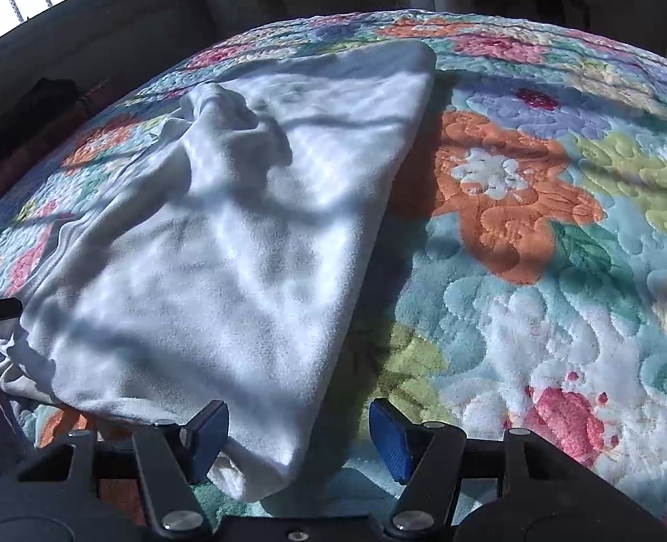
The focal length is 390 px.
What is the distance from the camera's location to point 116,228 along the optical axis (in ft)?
0.87

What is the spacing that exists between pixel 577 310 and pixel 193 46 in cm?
135.6

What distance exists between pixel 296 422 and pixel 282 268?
0.299 ft

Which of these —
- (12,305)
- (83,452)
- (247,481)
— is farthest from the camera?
(12,305)

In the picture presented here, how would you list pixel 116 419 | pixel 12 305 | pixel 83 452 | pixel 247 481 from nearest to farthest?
pixel 83 452, pixel 247 481, pixel 116 419, pixel 12 305

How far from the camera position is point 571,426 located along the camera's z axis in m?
0.14

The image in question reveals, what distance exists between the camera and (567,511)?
0.167 feet

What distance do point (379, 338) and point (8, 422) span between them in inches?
11.31

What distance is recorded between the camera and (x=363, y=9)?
1183mm

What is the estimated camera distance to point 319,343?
0.18 metres

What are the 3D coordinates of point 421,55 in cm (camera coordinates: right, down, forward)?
(10.2, -24.1, 38.2)

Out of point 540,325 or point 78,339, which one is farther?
point 78,339

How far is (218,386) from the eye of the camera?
0.594ft

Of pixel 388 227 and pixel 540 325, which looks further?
pixel 388 227

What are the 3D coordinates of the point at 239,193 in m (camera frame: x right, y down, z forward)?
(-0.064, -0.055, 0.263)

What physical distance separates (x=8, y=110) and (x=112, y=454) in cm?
113.4

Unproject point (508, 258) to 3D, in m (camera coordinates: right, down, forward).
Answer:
(0.102, -0.009, 0.212)

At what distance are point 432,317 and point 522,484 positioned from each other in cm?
13.6

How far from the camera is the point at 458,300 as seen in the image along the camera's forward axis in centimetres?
20.1

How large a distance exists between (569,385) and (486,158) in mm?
184

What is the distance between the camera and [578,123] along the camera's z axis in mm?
303

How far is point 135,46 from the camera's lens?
3.196 feet

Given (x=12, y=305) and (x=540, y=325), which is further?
(x=12, y=305)
